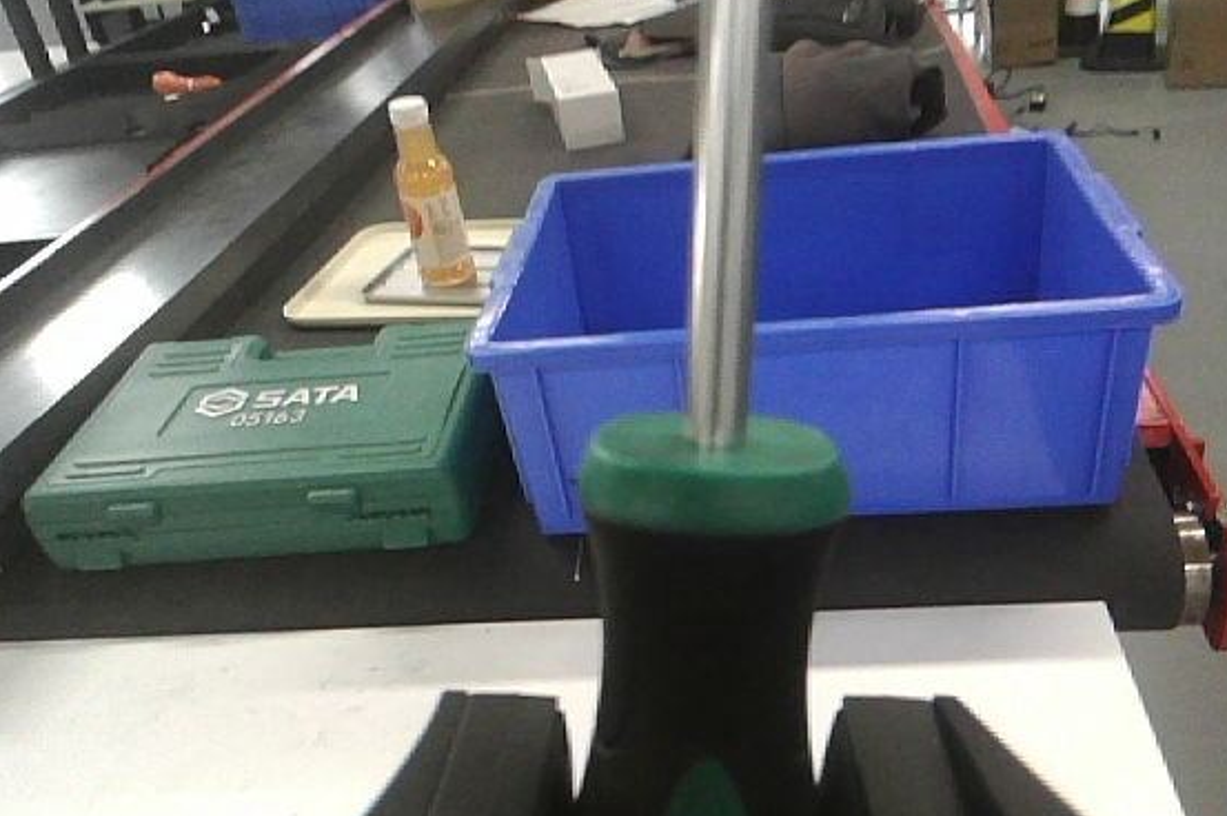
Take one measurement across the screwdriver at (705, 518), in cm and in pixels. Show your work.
Actual size ≈ 2.2 cm
Edge pixels: (588, 516), (838, 521)
Apparent size = √((838 − 588)² + (521 − 516)²) = 250 px
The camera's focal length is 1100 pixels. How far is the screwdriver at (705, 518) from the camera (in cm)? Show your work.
Depth = focal length × actual size ÷ apparent size = 1100 × 2.2 ÷ 250 = 9.7 cm
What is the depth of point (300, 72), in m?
2.076
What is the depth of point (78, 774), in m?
0.759
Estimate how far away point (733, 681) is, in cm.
10.8
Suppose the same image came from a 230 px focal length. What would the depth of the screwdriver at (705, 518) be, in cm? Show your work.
Depth = focal length × actual size ÷ apparent size = 230 × 2.2 ÷ 250 = 2.0 cm
